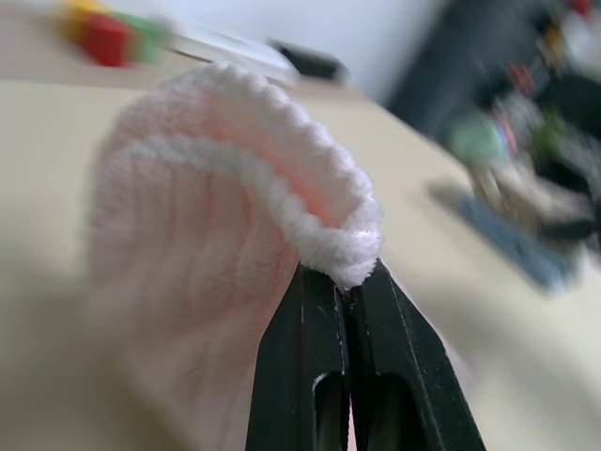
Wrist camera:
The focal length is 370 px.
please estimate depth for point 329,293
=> roughly 2.6 in
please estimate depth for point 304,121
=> roughly 3.2 in
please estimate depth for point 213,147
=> roughly 4.0 in
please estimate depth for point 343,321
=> roughly 2.6 in
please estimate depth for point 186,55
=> roughly 20.5 in
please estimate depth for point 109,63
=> roughly 15.3 in
